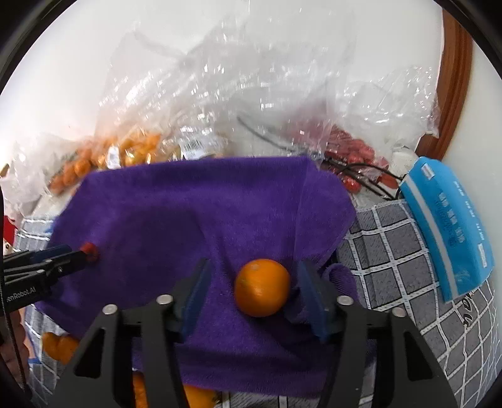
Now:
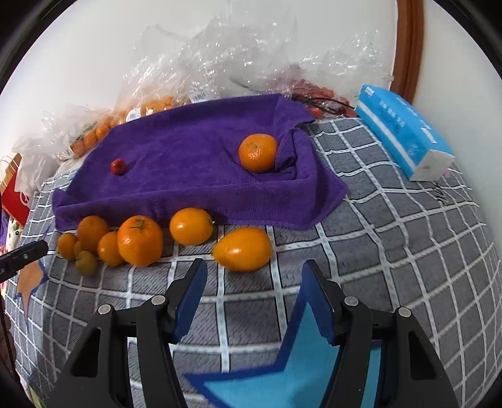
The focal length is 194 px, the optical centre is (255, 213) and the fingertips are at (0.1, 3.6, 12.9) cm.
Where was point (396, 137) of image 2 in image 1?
[448, 250]
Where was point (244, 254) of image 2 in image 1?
out of view
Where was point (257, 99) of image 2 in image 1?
[275, 163]
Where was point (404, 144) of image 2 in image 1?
[455, 264]
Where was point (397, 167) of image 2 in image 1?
[437, 288]
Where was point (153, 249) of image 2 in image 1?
out of view
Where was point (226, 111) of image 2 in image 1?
[229, 176]
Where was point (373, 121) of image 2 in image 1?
[423, 214]
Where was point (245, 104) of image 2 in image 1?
[257, 170]
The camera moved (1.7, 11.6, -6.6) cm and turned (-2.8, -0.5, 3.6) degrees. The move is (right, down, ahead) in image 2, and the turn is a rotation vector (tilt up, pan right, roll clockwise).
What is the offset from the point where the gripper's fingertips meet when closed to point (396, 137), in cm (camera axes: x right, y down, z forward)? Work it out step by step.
In image 1: (448, 250)
Lens distortion: too large to triangulate
Estimated depth ~ 18.1 cm
Right of the camera ~ 17.8 cm
Down from the camera ~ -9.6 cm
Offset = (right, down, depth) - fingertips = (17.8, -9.6, 18.1) - (0.1, 3.6, 12.9) = (17.7, -13.2, 5.2) cm
Would the fingertips close on that exact spot? no
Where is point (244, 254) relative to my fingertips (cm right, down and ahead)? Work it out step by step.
In image 1: out of view, so can't triangulate
Estimated depth ~ 12.9 cm
Right of the camera = (x - centre x) * depth / focal length = (244 - 255) * 12.9 / 194 = -0.7 cm
Down from the camera = (y - centre y) * depth / focal length = (254 - 213) * 12.9 / 194 = 2.7 cm
Offset = (right, down, depth) - fingertips = (-0.7, 2.7, 12.9) - (0.1, 3.6, 12.9) = (-0.8, -0.9, 0.0) cm
Would the fingertips close on that exact spot? yes
